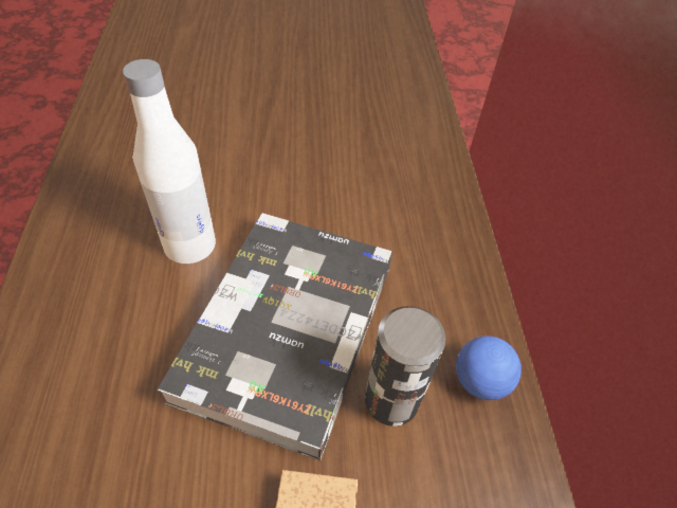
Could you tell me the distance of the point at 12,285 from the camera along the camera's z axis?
586 mm

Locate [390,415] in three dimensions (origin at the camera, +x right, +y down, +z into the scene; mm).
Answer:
(47, 145, 485)

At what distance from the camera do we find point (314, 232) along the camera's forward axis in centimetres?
60.9

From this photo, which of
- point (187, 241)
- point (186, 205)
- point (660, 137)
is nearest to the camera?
point (186, 205)

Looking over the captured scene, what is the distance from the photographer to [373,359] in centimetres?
44.9

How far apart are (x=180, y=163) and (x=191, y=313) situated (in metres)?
0.163

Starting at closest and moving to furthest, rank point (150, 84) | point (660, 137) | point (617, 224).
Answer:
point (150, 84) < point (660, 137) < point (617, 224)

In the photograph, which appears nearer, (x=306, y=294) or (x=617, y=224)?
(x=306, y=294)

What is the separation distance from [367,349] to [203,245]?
217 millimetres

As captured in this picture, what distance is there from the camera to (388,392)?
0.451m

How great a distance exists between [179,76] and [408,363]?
631mm

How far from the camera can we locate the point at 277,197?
0.684m

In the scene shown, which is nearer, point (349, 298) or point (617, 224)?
point (349, 298)

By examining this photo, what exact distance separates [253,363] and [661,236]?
20.01 inches

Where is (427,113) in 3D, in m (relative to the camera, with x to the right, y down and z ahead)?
(0.133, -0.209, 0.803)

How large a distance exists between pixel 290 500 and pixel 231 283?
0.725 feet

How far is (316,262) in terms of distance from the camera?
1.913 feet

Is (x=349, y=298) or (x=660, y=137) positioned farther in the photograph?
(x=660, y=137)

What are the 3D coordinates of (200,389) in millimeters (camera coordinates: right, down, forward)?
(-125, 123, 489)

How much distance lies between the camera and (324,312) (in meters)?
0.545

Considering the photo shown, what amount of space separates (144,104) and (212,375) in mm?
248

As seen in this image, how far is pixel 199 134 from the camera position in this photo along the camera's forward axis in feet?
2.464

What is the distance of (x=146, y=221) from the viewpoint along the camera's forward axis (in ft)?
2.132
